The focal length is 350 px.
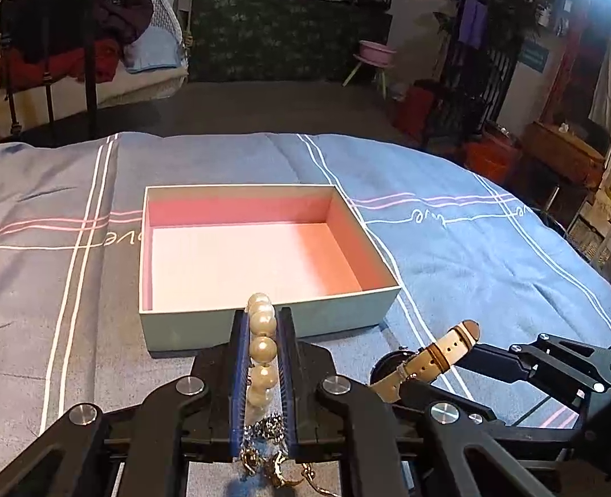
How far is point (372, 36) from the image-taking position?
273.1 cm

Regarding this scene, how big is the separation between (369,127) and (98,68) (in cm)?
161.6

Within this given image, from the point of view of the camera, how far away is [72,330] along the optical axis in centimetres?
23.3

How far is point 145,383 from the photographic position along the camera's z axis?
0.701 ft

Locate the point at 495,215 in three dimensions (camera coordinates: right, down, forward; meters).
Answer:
(0.307, -0.048, 0.504)

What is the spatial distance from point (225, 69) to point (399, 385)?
2.543m

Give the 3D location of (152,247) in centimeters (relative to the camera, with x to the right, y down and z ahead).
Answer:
(-14.5, 0.1, 31.1)

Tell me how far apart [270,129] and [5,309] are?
1.735m

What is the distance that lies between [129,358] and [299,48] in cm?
276.8

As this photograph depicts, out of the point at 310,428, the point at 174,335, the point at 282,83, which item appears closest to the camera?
the point at 310,428

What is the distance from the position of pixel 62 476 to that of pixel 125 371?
200 mm

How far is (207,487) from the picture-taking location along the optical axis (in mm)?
169

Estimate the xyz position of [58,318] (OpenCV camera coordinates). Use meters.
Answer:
(-0.204, 0.063, 0.236)

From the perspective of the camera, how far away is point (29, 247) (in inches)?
10.98

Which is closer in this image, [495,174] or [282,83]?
[495,174]

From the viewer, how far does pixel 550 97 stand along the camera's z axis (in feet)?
5.992

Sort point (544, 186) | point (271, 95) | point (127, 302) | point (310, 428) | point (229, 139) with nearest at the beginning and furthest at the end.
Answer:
point (310, 428) < point (127, 302) < point (229, 139) < point (544, 186) < point (271, 95)

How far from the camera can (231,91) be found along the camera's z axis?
2.177m

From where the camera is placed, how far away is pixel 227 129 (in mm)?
1705

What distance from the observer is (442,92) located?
5.934 ft

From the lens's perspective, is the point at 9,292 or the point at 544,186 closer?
the point at 9,292

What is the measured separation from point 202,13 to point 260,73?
2.197 feet
